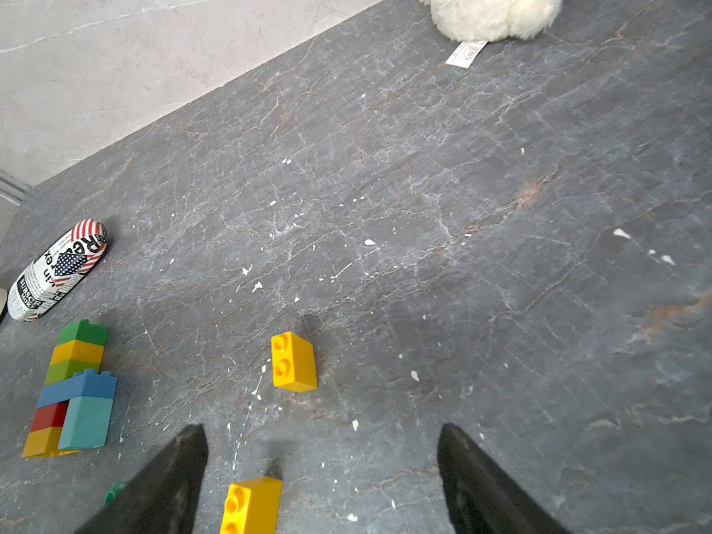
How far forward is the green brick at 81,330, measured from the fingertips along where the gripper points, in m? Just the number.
0.189
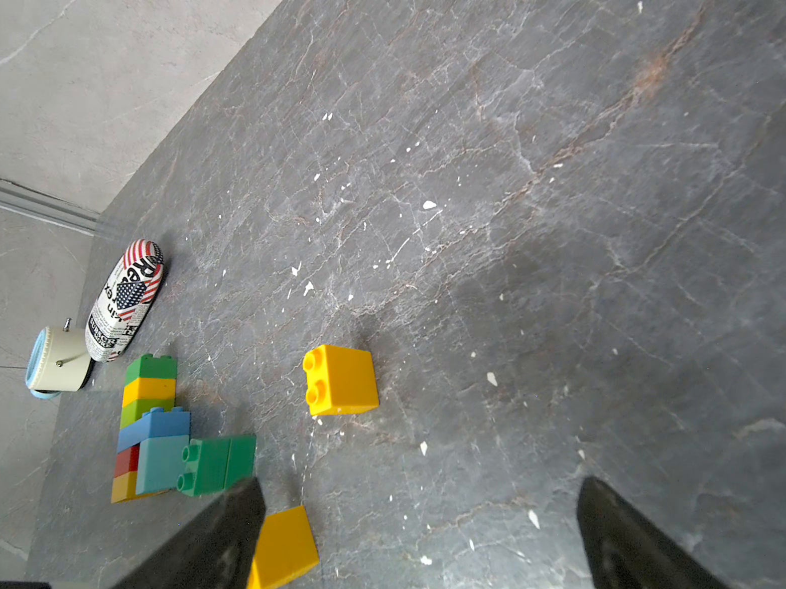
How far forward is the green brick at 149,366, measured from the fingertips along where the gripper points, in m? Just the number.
0.198
